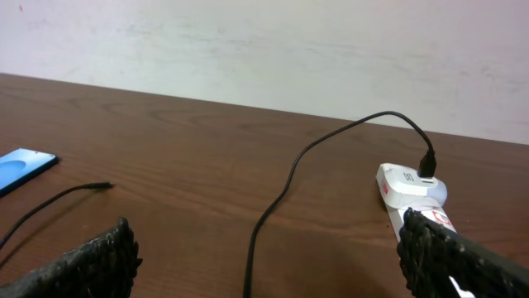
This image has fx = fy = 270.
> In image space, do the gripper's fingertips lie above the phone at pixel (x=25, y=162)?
no
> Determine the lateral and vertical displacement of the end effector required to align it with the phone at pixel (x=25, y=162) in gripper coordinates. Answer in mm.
left 341 millimeters, then down 106 millimeters
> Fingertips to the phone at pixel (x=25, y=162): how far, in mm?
~443 millimeters
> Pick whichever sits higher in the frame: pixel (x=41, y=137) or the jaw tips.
pixel (x=41, y=137)
